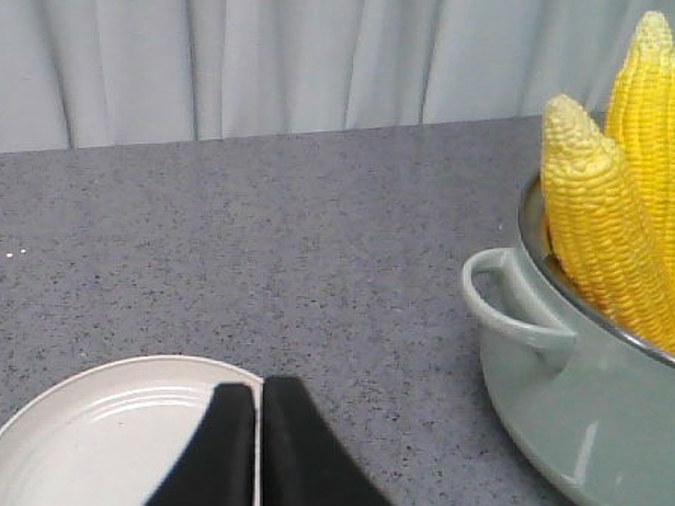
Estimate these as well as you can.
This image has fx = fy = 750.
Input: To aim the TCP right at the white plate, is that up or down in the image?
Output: down
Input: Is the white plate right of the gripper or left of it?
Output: left
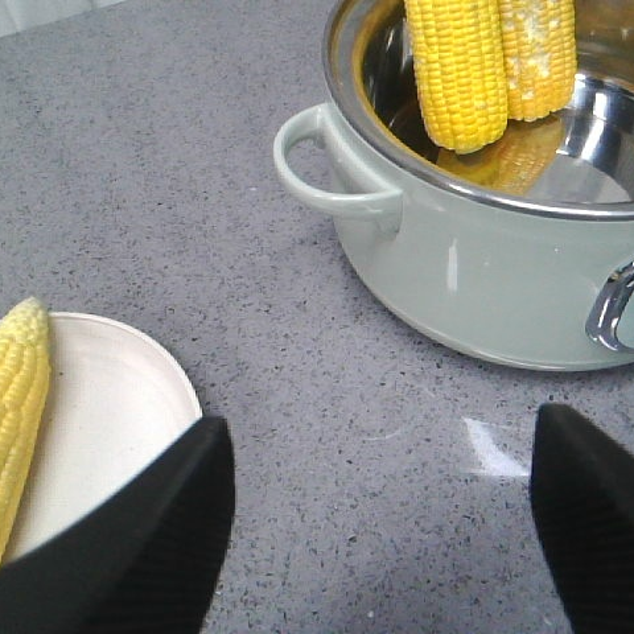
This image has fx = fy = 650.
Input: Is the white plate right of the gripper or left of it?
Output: left
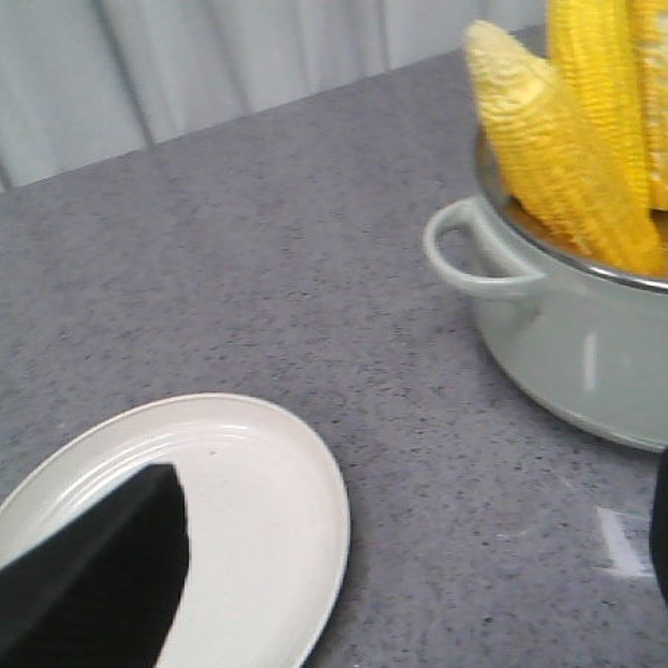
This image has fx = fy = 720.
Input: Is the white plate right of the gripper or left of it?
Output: left
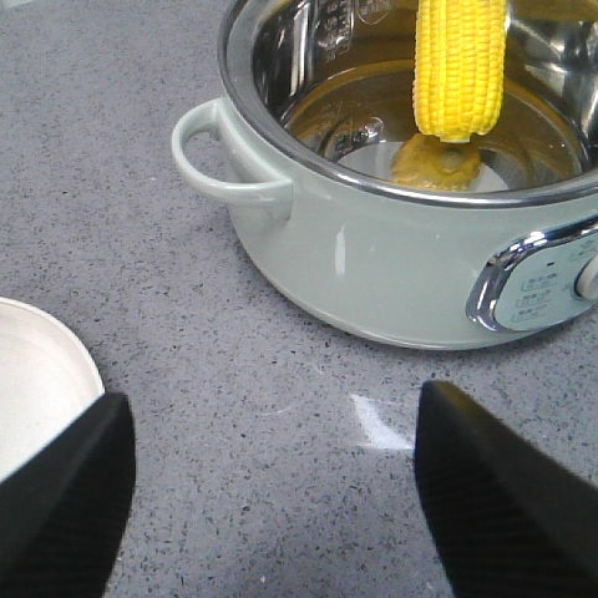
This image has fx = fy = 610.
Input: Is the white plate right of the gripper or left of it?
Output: left
